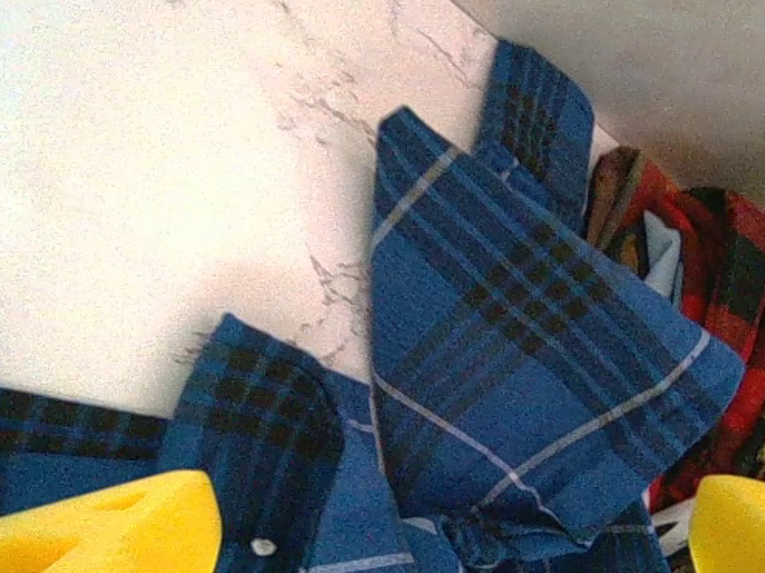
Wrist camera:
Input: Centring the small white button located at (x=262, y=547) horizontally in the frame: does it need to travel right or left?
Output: Right.
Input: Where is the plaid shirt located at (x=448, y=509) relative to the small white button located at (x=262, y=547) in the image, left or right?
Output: Right.
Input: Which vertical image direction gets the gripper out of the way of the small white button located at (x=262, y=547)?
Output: Up.
